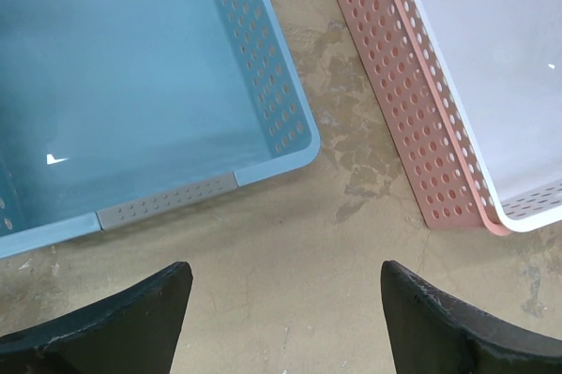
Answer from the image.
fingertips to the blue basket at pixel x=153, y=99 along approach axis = 183 millimeters
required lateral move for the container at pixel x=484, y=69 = right
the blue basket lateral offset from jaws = 114 millimeters left
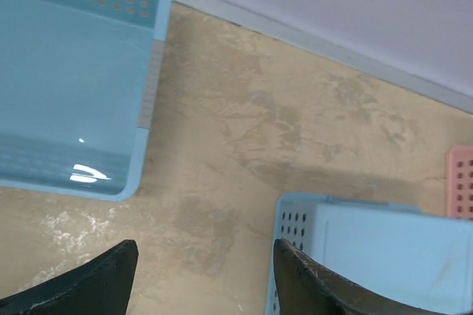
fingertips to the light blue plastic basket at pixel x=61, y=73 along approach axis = 234 millimeters
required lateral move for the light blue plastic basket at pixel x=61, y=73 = left
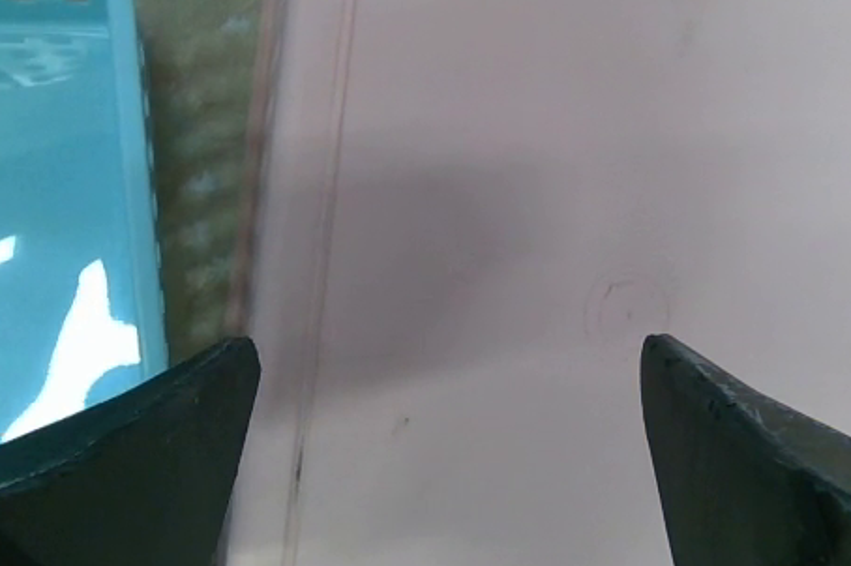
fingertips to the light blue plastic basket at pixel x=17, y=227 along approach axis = 70 millimeters
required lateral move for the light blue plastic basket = left
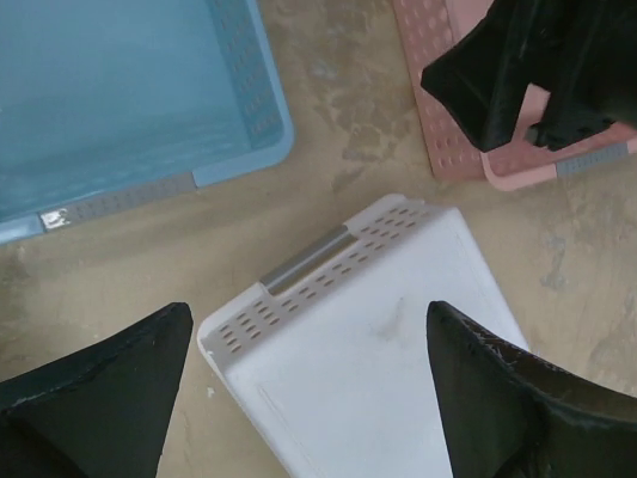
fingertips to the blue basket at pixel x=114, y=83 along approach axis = 211 millimeters
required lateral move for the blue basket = left
